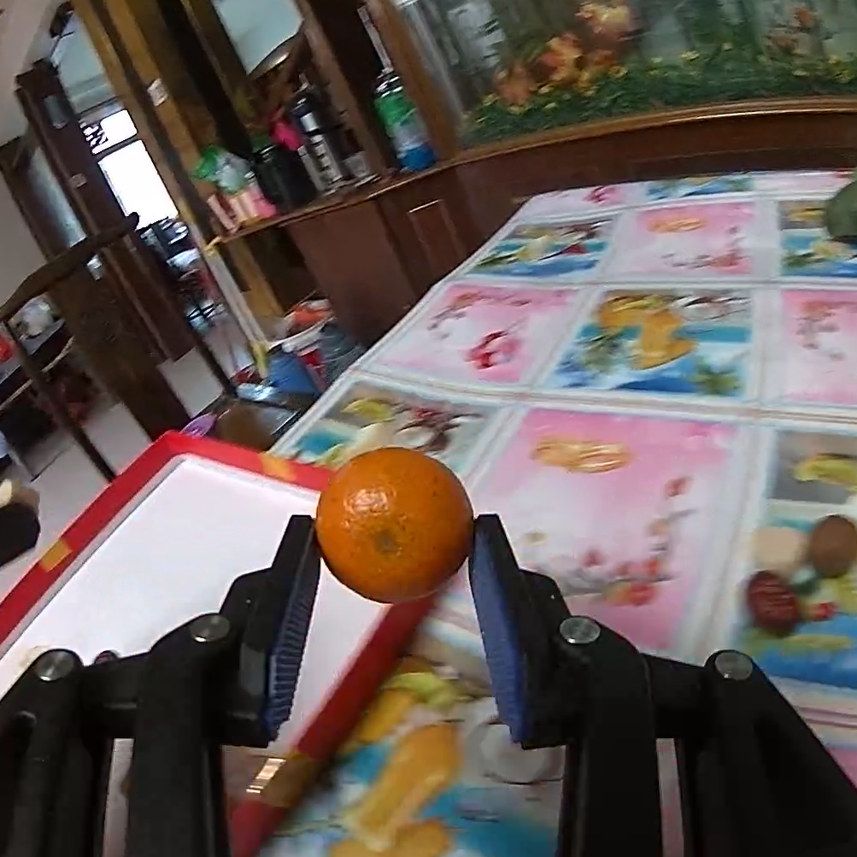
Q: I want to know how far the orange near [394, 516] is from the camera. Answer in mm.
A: About 104 millimetres from the camera.
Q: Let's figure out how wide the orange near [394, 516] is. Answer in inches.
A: 1.3 inches
